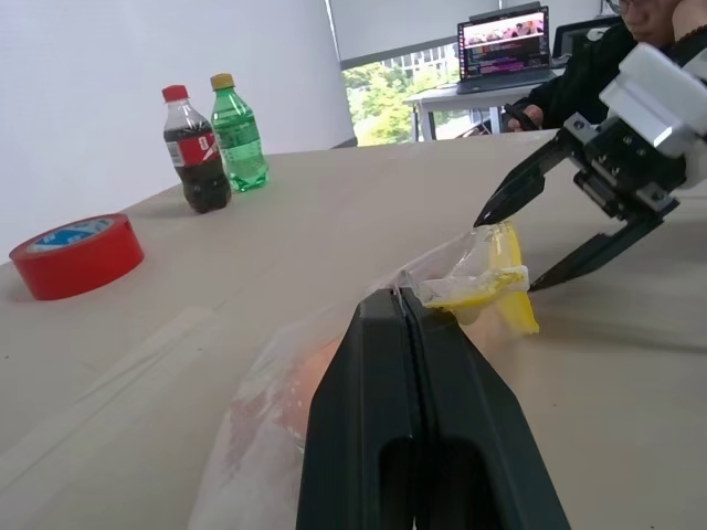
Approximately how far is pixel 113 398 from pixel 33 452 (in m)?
0.044

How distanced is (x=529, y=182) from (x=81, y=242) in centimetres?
40.7

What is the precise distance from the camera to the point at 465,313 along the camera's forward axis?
0.281 feet

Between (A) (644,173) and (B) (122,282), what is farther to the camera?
(B) (122,282)

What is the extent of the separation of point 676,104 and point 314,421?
0.717ft

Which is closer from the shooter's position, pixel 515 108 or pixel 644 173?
pixel 644 173

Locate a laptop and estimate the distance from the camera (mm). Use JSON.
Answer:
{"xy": [506, 42], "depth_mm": 1388}

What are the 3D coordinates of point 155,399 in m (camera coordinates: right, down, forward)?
(-0.114, 0.076, 0.249)

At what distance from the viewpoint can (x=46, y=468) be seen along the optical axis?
21.7 cm

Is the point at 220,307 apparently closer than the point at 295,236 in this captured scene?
Yes

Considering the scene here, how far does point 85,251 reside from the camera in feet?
1.376

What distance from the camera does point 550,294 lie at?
0.810ft

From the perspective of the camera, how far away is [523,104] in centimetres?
108.9

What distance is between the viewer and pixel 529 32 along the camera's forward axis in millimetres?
1345

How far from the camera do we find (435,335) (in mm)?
73

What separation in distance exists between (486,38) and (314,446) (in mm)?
1617

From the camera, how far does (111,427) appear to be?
23.5 centimetres

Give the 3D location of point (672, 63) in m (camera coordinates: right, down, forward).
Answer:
(0.143, -0.091, 0.191)
